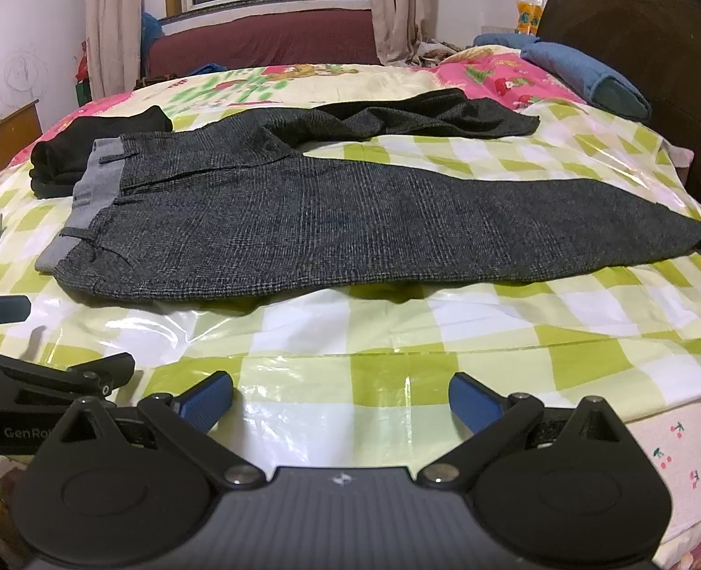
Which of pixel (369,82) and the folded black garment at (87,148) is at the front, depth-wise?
the folded black garment at (87,148)
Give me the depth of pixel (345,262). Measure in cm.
23.0 cm
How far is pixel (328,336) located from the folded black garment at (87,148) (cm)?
50.9 cm
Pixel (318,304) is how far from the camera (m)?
0.213 m
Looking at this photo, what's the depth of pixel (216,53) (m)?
1.729 m
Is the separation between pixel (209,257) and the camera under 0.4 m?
yes
